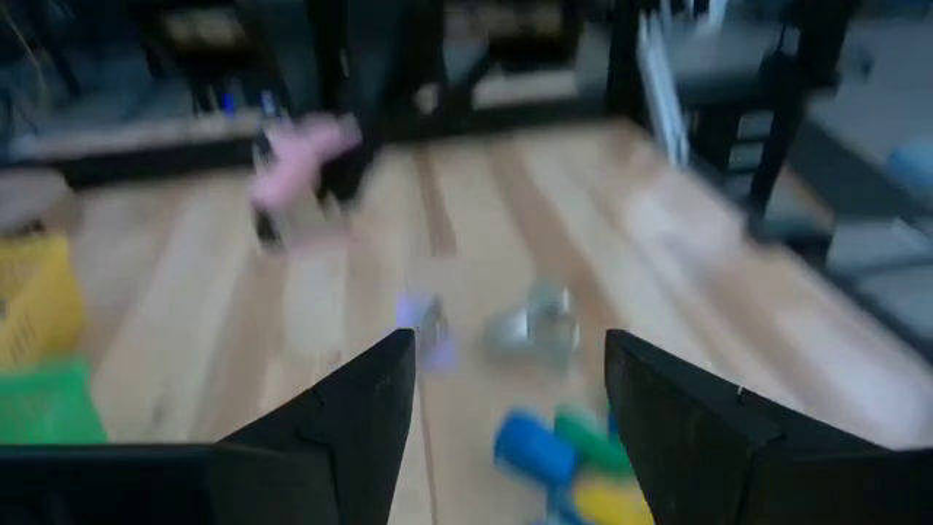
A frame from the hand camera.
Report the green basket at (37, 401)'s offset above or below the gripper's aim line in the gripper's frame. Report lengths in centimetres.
Go 7.9 centimetres down.
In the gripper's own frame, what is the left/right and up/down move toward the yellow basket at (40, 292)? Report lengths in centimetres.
Shift 26.6 centimetres left and 5.3 centimetres down.
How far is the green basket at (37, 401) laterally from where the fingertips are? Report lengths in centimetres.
It comes to 21.3 centimetres left.
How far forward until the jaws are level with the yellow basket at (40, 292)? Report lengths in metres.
About 0.158 metres along the axis.
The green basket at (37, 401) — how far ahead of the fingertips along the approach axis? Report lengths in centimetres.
Around 8.7 centimetres to go.
